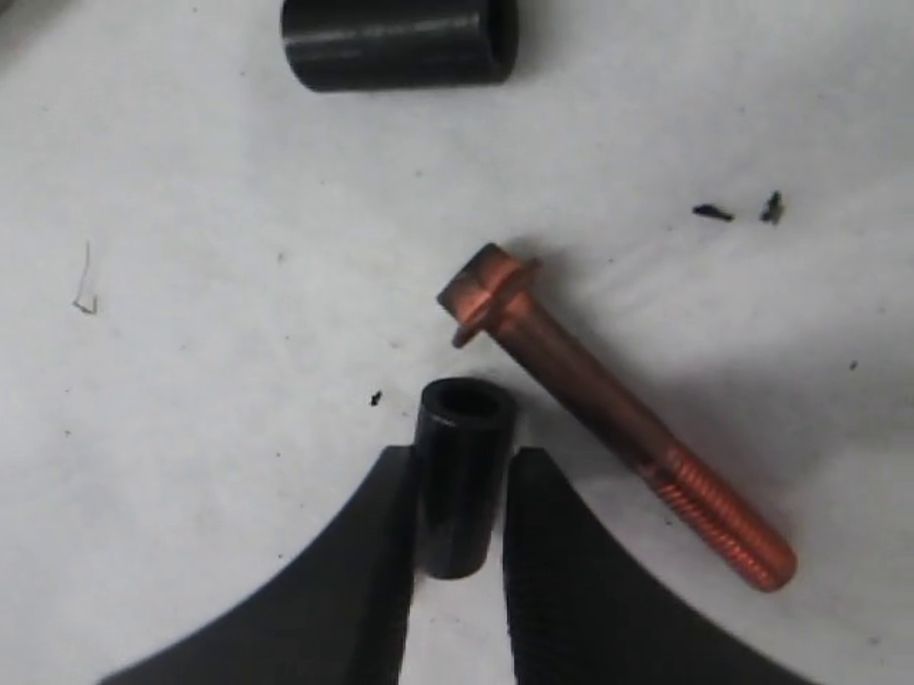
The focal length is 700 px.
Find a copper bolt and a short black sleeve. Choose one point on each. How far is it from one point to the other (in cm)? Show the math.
Copper bolt: at (614, 428), depth ≈ 11.4 cm
Short black sleeve: at (466, 428), depth ≈ 11.0 cm
Gap in the image plane ≈ 2.4 cm
Depth gap = 11.4 - 11.0 = 0.4 cm
Total distance = sqrt(gap in the image plane^2 + depth gap^2) = sqrt(2.4^2 + 0.4^2) = 2.4 cm
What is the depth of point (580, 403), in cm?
11.5
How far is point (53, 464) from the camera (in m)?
0.194
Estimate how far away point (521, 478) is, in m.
0.102
